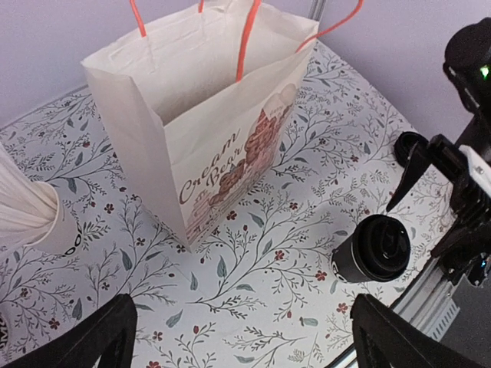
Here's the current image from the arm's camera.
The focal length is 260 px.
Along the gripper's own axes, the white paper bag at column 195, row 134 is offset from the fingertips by 3.2 cm left, 4.3 cm up and 10.0 cm forward.
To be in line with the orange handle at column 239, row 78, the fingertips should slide 0.3 cm left.
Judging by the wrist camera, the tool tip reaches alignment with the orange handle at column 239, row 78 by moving up.
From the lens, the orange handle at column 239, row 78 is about 16.0 cm away.
